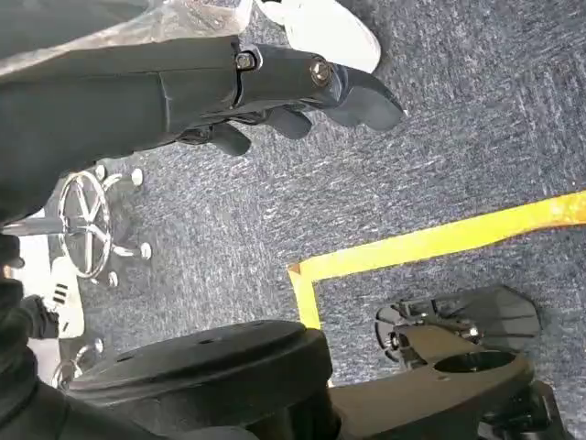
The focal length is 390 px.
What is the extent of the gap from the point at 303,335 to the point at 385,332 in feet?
1.620

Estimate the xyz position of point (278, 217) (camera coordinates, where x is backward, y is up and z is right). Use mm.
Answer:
(-757, 4, -28)

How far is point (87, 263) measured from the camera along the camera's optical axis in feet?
3.793

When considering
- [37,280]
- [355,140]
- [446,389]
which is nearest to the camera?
[446,389]

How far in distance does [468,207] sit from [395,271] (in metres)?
0.144

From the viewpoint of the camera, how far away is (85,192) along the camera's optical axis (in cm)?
117.2

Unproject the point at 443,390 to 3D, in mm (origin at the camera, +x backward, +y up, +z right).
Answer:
(-182, -79, 70)

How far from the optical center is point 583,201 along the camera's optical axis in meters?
0.471

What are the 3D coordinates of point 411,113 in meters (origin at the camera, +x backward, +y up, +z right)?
(-0.604, 0.164, 0.182)

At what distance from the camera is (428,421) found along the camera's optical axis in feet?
0.491

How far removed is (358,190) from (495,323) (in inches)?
11.07

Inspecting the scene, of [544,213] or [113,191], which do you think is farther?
[113,191]

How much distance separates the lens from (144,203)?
103.5 centimetres

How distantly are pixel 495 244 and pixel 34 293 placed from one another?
133.6 centimetres

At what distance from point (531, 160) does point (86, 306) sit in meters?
1.232

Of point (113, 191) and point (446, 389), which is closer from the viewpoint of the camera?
point (446, 389)

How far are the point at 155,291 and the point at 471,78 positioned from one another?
0.836 meters

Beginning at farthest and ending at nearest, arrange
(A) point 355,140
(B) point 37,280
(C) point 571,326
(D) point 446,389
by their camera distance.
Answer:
1. (B) point 37,280
2. (A) point 355,140
3. (C) point 571,326
4. (D) point 446,389

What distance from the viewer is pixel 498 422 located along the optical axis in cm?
20.2

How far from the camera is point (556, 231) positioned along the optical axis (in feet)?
1.596

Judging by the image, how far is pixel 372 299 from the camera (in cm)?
63.2

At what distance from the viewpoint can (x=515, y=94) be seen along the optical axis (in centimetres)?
51.9

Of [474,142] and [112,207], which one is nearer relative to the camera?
[474,142]
